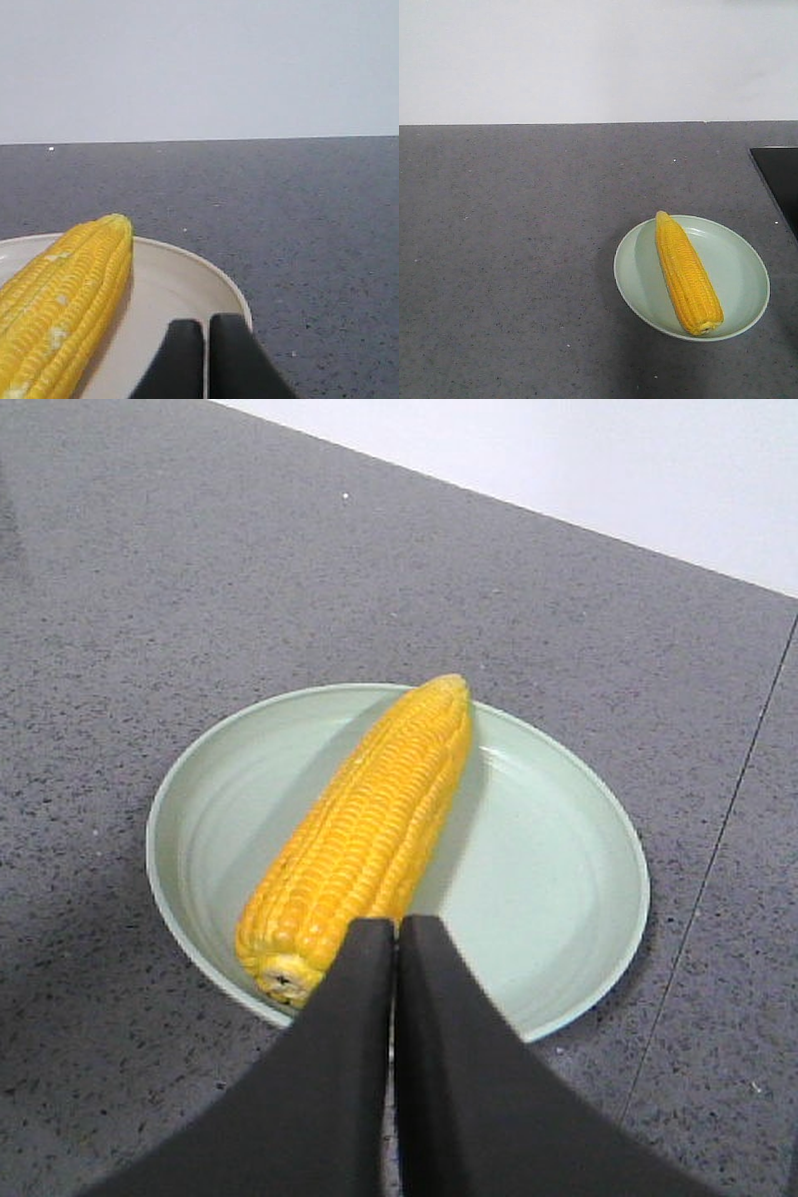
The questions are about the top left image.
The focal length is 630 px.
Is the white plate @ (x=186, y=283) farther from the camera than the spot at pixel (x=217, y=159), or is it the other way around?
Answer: The spot at pixel (x=217, y=159).
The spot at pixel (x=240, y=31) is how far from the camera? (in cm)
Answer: ~60.6 cm.
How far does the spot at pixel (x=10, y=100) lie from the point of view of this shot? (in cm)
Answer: ~62.6 cm.
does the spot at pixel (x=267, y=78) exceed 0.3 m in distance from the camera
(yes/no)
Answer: Yes.
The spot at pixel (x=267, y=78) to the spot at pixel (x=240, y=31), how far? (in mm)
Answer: ~53 mm.
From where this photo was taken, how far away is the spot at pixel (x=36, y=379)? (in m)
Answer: ~0.241 m.
